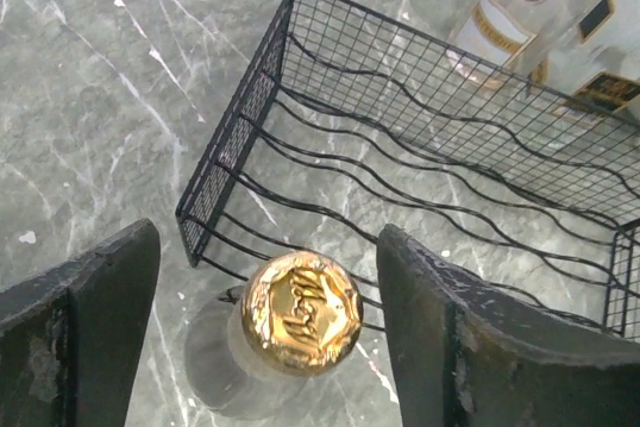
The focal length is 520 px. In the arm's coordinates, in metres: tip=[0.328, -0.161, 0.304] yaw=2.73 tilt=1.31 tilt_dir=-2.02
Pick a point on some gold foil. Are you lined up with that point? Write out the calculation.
Gold foil: at (301, 306)
Spot straight below the gripper: (231, 341)
Error right in the image: about 0.005 m
Error up in the image: about -0.025 m (as if seen from straight overhead; perspective puts the point's pixel above the landing spot)
Image right, in the arm's axes = (cos(yaw), sin(yaw)) = (cos(2.73), sin(2.73)) = (-0.916, 0.400)
Image up, in the arm's axes = (-sin(yaw), cos(yaw)) = (-0.400, -0.916)
Move = error right * image right + error up * image up = 0.005 * (-0.916, 0.400) + (-0.025) * (-0.400, -0.916) = (0.005, 0.025) m
Target = tip + move = (0.328, -0.161) + (0.005, 0.025) = (0.333, -0.136) m
Length of the move = sqrt(0.005^2 + 0.025^2) = 0.025 m
Lined up (within 0.02 m)? 0.025 >= 0.02, so no
